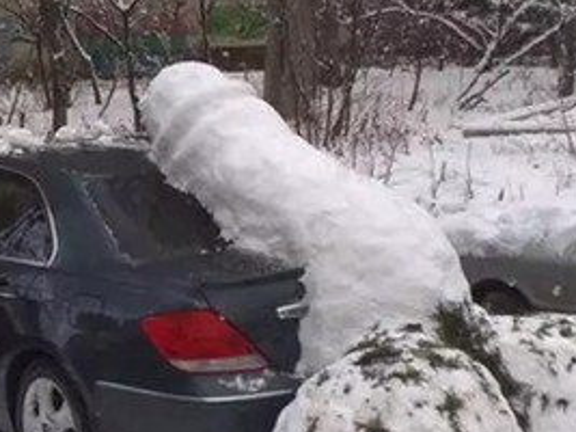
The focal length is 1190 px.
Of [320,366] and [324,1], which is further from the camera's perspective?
[324,1]

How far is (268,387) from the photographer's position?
4470 millimetres

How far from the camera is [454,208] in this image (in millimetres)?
9119

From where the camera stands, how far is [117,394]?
449 centimetres

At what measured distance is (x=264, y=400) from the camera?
4434 mm

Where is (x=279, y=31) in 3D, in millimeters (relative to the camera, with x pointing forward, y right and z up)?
(11033, -87, 1679)

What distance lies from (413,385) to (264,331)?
704mm

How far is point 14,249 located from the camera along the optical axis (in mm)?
5152

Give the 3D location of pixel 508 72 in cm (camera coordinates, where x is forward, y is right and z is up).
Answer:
(1867, 335, 218)

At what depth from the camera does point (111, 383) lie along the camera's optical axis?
4.51 meters

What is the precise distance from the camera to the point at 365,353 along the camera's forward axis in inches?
169

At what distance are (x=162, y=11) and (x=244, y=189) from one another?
1209 centimetres

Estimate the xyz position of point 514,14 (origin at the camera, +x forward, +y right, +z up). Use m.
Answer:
(17.07, 3.14, 2.79)

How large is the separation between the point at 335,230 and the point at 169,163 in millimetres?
959

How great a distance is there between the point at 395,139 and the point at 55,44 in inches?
136

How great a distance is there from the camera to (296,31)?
10.9 meters

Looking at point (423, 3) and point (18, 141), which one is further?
point (423, 3)

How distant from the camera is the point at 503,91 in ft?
64.1

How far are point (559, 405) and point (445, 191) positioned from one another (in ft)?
19.6

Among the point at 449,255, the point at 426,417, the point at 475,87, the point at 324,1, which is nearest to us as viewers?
the point at 426,417

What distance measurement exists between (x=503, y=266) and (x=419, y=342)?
8.42ft

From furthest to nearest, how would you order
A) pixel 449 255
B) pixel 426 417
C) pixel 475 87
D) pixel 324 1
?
1. pixel 475 87
2. pixel 324 1
3. pixel 449 255
4. pixel 426 417

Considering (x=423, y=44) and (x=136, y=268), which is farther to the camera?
(x=423, y=44)
